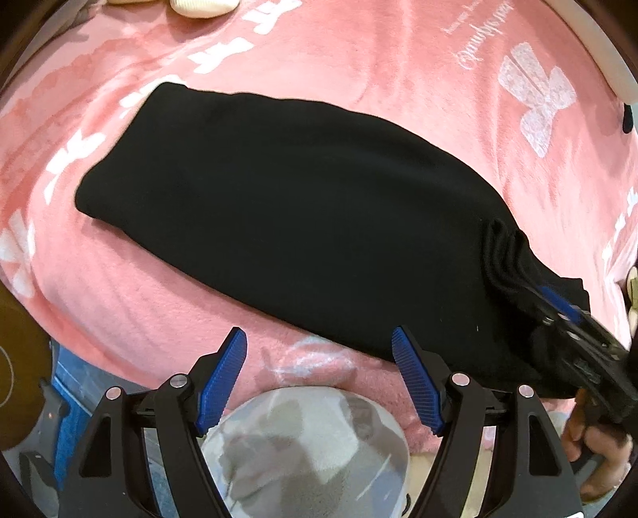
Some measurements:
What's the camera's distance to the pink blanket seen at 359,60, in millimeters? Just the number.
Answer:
281
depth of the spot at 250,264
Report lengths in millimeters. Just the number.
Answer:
144
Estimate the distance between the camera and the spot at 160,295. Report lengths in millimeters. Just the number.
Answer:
144
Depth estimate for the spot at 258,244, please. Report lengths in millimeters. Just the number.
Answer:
148
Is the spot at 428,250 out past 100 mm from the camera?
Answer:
yes
